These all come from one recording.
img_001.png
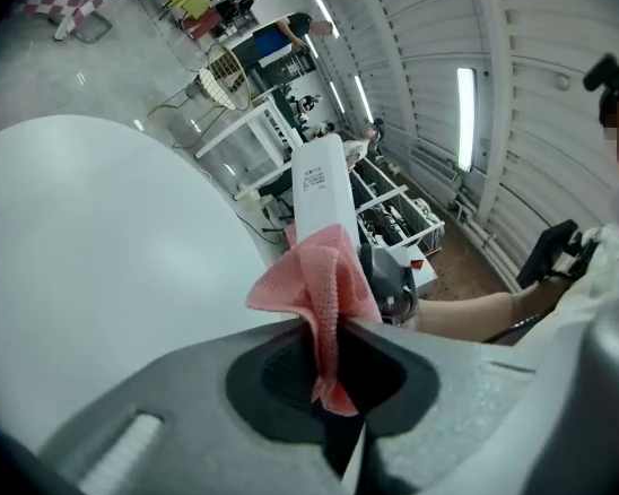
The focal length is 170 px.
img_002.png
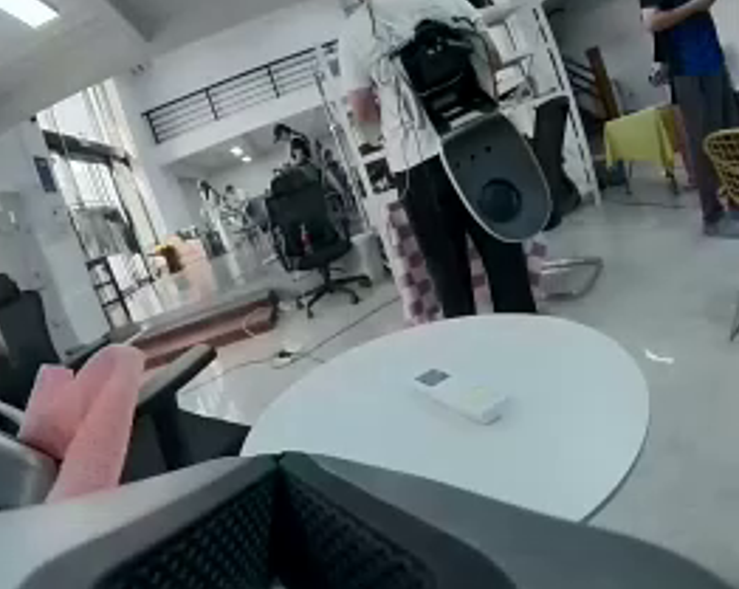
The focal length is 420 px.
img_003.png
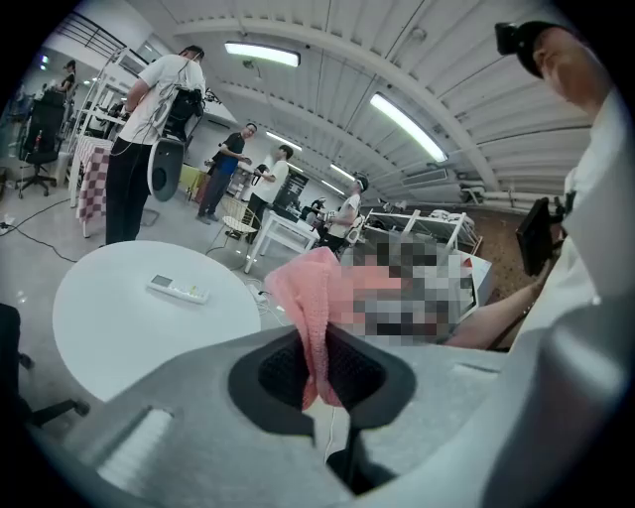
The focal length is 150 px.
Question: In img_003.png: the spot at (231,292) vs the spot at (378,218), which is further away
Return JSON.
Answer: {"result": "spot at (378,218)"}

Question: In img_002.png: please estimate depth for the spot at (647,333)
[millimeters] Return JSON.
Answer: {"result_mm": 1707}

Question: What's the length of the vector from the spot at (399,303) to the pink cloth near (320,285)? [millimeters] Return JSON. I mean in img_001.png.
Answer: {"result_mm": 131}

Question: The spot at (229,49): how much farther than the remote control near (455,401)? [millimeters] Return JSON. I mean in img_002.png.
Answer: {"result_mm": 3506}

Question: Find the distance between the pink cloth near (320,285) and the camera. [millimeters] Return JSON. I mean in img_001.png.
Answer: {"result_mm": 96}

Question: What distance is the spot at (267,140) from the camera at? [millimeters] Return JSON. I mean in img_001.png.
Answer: {"result_mm": 1243}

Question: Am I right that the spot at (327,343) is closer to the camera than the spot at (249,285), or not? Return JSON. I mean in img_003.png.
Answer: {"result": true}

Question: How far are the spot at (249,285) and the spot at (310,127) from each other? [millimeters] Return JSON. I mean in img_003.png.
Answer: {"result_mm": 4089}

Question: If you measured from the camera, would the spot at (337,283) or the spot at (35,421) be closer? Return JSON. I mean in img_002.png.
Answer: {"result": "spot at (35,421)"}

